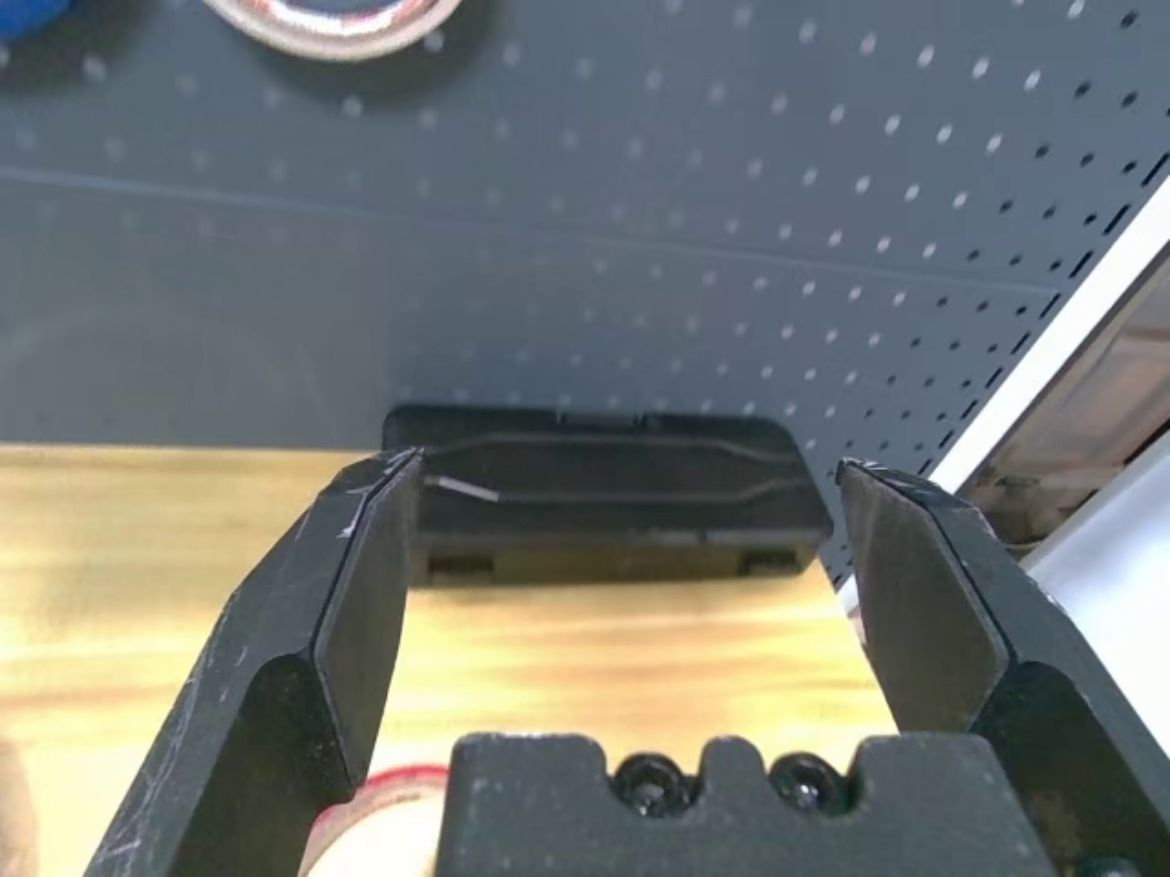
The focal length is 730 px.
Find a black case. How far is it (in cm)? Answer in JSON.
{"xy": [534, 494], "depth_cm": 30.9}
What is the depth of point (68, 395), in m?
0.30
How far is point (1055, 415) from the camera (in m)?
0.97
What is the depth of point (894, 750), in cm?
6.5
